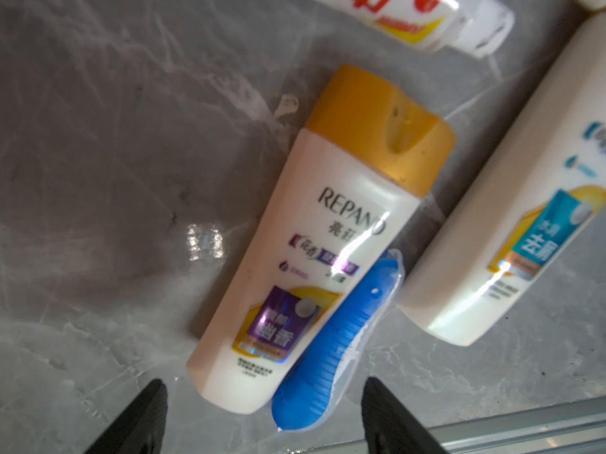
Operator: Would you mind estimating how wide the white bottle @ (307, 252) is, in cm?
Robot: about 4 cm
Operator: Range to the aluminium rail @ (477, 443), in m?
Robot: about 0.21 m
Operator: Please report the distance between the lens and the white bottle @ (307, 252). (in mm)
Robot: about 83 mm
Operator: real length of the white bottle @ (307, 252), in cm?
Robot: about 12 cm
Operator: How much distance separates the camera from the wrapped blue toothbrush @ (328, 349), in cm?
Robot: about 12 cm
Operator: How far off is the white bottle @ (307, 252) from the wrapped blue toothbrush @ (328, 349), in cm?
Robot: about 6 cm
